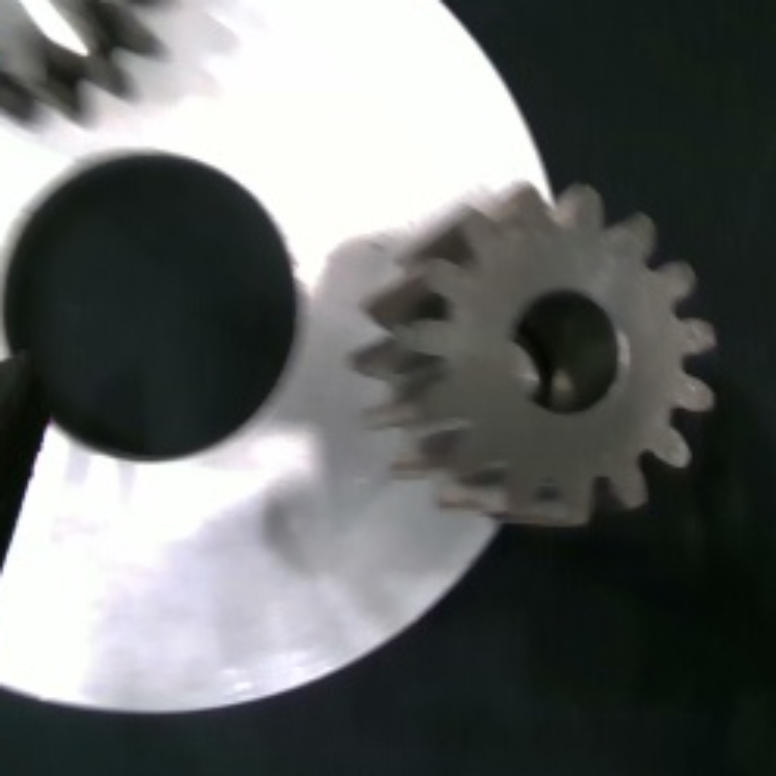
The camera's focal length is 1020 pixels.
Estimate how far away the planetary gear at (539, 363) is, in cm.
14.3
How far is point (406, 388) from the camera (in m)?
0.143
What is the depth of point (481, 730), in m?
0.182
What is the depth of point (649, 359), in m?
0.142
